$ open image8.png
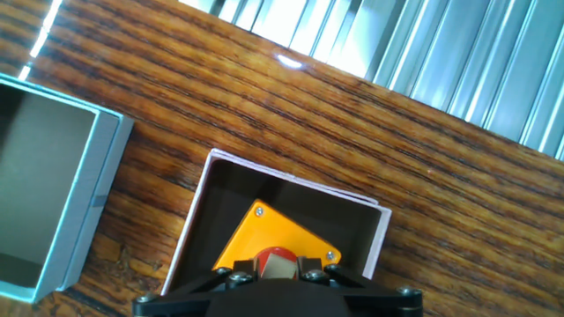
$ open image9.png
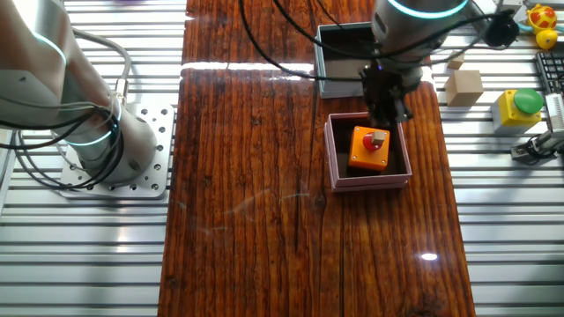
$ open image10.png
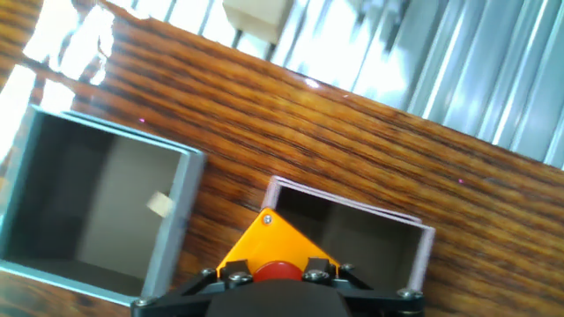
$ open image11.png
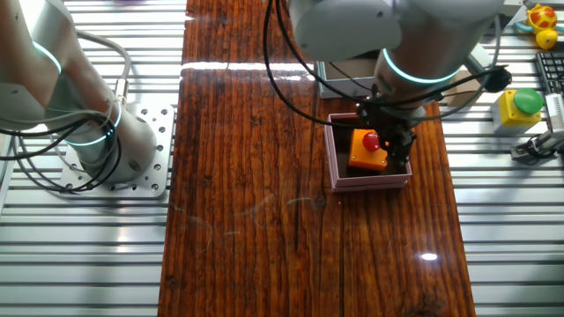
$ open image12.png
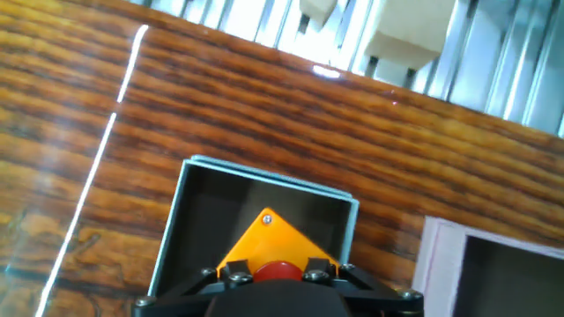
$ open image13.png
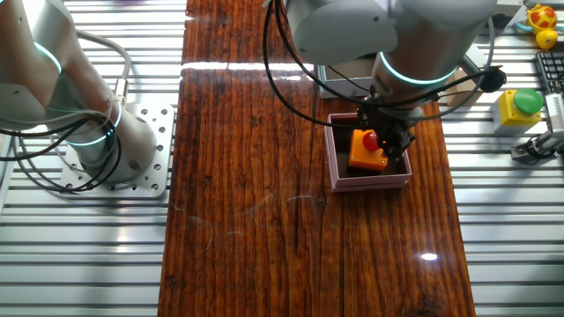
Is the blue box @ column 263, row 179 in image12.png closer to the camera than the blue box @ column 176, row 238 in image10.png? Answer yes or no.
Yes
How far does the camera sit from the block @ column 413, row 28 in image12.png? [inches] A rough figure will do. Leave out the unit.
14
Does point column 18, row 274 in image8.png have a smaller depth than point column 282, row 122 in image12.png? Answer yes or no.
Yes
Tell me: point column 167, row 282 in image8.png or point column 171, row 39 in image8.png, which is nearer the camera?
point column 167, row 282 in image8.png
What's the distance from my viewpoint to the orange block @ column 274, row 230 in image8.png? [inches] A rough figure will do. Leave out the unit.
12
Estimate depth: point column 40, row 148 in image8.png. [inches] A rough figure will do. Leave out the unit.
14
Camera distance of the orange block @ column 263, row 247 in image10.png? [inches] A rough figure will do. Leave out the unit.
7
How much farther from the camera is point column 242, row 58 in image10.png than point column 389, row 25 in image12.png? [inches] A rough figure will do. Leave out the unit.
4
